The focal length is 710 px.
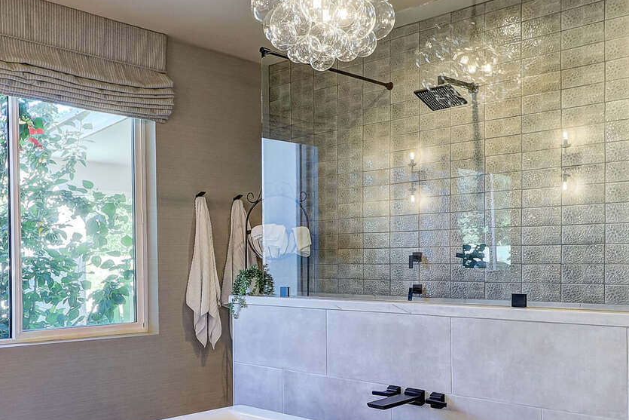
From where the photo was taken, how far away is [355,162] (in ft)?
10.9

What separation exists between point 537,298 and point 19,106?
8.82 ft

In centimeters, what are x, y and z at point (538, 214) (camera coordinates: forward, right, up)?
(291, 85, -3)

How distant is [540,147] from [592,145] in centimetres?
18

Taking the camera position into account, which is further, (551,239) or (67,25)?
(67,25)

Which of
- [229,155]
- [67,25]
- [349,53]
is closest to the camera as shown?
[349,53]

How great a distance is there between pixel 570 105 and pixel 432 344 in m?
1.05

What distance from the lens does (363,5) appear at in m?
2.45

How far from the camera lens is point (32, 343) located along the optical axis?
3545 mm

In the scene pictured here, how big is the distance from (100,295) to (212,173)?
1.09m

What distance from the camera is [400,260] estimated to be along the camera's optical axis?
311cm

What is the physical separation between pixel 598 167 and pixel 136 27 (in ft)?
8.60

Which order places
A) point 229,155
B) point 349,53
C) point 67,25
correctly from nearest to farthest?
point 349,53
point 67,25
point 229,155

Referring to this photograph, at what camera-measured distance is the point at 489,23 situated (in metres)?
3.10

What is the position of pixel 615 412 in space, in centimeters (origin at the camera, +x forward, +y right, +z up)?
(235, 94, -65)

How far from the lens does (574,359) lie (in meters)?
2.45

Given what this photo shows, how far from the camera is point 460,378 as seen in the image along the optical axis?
8.85 feet

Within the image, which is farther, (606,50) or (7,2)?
(7,2)

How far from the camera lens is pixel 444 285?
2.97 m

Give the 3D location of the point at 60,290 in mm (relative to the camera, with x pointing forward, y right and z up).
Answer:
(3783, -1416, -450)

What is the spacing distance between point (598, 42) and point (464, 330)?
1.19 m

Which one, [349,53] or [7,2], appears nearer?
[349,53]

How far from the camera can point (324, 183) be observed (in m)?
3.41
